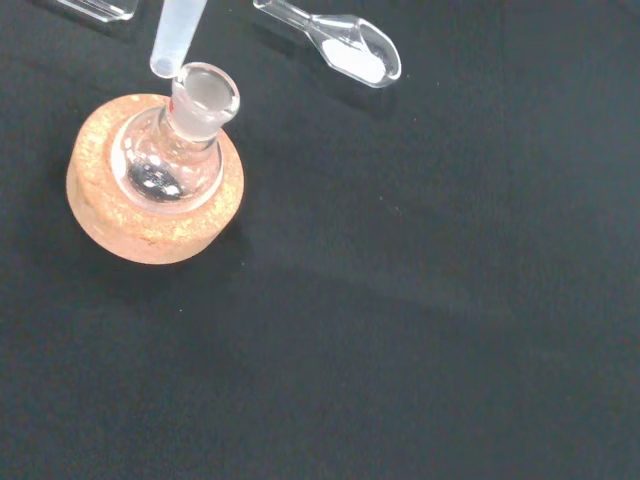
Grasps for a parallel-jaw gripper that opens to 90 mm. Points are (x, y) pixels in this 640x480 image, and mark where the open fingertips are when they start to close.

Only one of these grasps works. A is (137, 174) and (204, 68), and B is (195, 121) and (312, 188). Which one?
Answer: A

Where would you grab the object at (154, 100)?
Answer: [[119, 88], [250, 159]]

